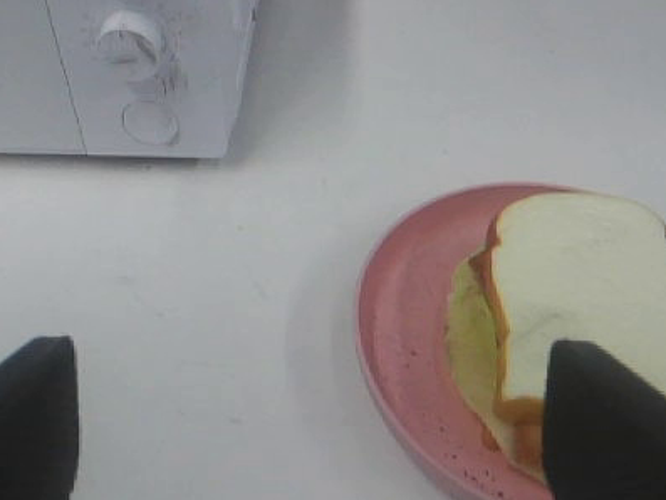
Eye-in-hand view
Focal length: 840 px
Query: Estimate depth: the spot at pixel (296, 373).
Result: About 46.0 centimetres.
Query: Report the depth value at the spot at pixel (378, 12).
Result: About 68.5 centimetres.
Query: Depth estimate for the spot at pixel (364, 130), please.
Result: Maybe 58.9 centimetres.
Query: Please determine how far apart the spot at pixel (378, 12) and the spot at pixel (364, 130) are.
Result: I'd say 14.8 centimetres.
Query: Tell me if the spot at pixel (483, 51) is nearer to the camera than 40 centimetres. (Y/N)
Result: N.
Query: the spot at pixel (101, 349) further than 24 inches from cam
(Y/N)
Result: N.
